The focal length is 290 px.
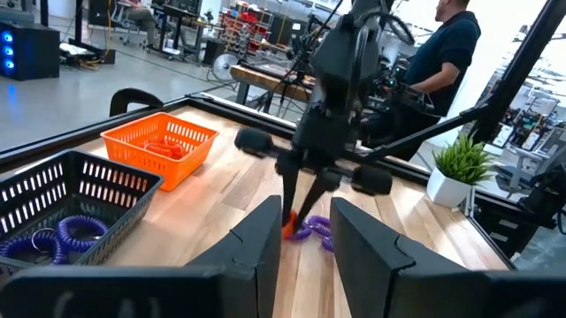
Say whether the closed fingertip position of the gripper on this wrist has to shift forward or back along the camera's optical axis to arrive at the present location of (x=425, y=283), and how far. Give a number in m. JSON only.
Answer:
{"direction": "back", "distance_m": 0.060}

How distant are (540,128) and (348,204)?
12.190 feet

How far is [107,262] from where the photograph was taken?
26.0 centimetres

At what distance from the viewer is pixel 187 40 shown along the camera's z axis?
3.89m

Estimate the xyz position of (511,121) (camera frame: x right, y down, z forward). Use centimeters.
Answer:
(233.7, -42.0, 292.5)

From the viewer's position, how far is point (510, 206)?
0.71 meters

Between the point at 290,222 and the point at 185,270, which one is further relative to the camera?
the point at 290,222

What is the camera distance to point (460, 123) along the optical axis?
2.176 ft

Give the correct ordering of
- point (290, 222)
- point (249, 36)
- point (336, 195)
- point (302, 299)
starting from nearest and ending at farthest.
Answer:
point (302, 299) < point (290, 222) < point (336, 195) < point (249, 36)

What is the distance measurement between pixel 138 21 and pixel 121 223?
438.4 centimetres

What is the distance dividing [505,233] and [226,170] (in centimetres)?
71.9

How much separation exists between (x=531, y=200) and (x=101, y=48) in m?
4.46

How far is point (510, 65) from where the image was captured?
0.62 metres

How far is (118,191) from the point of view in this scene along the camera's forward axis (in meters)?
0.33

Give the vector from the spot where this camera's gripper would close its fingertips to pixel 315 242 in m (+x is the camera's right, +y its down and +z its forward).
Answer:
(0.030, 0.090, 0.277)

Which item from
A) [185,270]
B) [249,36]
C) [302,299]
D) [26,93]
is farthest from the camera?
[249,36]

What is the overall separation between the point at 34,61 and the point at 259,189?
126.62 inches

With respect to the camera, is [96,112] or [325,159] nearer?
[325,159]

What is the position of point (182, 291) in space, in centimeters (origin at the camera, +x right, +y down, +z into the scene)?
(-1.3, 1.6, 3.5)

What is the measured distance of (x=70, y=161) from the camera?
1.054ft

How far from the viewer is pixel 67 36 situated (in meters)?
3.48

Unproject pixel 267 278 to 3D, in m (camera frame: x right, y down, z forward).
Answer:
(-0.004, 0.029, 0.070)

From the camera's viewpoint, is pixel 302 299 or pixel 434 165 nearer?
pixel 302 299

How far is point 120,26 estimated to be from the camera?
148.68 inches

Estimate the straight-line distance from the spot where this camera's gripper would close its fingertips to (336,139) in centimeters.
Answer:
19.3

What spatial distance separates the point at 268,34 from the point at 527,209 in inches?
115.77

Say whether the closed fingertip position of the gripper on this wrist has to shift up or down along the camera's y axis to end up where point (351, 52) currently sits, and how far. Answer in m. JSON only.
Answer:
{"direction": "up", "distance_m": 0.126}
